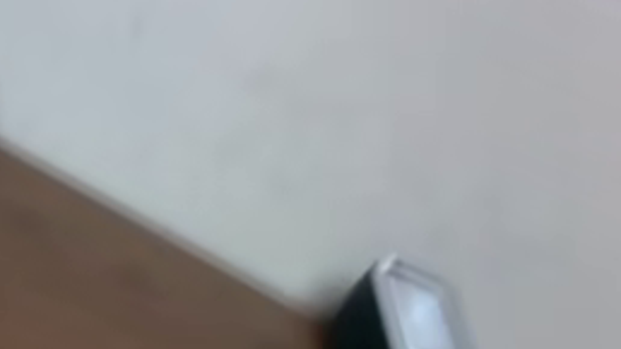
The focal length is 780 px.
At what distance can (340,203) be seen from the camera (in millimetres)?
636

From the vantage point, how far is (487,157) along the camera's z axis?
25.09 inches

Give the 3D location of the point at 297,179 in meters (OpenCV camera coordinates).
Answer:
(-0.012, 0.005, 0.624)

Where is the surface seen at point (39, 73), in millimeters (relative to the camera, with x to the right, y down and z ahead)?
(-201, -76, 568)

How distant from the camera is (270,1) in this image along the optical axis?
57.3cm

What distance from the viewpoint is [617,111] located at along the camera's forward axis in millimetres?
637

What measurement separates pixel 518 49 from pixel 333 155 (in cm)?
15.1

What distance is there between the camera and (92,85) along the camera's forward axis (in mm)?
576

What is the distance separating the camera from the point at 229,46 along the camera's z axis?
581 millimetres

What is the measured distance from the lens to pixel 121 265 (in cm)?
53.5

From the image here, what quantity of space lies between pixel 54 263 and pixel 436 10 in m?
0.322

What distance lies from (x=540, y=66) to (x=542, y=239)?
14.3 cm

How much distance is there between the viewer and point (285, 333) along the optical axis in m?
0.608

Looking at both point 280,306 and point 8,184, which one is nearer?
point 8,184

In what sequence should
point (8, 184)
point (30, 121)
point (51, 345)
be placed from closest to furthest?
1. point (51, 345)
2. point (8, 184)
3. point (30, 121)

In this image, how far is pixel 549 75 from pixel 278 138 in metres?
0.202

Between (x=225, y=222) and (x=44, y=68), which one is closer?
(x=44, y=68)

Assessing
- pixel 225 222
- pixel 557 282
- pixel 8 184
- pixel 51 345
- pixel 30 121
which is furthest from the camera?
pixel 557 282

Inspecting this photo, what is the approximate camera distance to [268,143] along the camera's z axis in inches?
24.02

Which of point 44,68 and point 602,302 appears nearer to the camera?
point 44,68

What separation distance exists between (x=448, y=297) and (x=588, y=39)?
21.1 centimetres

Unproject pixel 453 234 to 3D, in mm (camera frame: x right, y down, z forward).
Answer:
(113, 50, 658)
